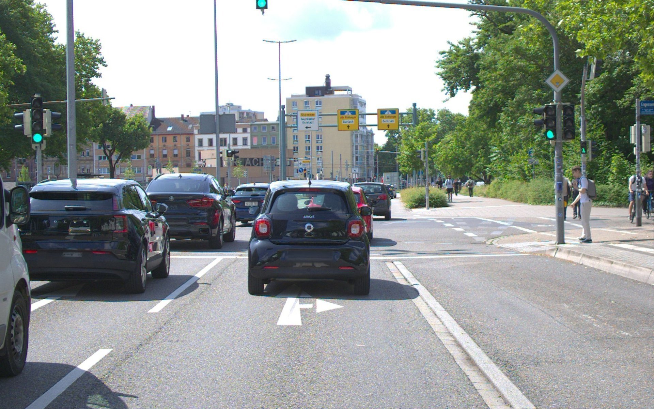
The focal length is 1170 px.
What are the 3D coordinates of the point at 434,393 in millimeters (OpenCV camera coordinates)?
(768, 1341, 8179)

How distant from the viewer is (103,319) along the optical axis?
12.3 m

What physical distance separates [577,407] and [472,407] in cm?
69

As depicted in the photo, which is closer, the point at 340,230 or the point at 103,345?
the point at 103,345

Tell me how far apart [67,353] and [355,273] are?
226 inches

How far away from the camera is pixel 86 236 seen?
47.9 feet

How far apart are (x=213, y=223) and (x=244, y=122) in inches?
1272

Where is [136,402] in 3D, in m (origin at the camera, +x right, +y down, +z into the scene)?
(-1.25, 1.33, 7.75)

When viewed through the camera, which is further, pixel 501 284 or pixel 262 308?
pixel 501 284

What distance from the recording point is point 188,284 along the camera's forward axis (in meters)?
16.6

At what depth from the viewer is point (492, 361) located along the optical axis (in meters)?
9.70

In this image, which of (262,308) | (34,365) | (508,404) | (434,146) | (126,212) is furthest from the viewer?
(434,146)

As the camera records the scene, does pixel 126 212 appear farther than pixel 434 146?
No

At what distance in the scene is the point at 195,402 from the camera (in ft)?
25.5

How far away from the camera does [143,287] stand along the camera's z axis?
15.1 meters

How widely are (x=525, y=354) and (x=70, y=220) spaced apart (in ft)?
22.3

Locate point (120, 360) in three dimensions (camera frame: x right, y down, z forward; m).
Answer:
(-1.66, 1.30, 9.49)

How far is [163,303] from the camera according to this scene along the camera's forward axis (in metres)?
14.0

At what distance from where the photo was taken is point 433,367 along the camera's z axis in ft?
30.6

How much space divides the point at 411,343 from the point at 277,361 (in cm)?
167

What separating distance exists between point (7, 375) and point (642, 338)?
5.54m

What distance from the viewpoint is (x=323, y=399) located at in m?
7.86

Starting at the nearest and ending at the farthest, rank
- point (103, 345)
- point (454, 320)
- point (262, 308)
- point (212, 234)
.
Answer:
point (103, 345), point (454, 320), point (262, 308), point (212, 234)
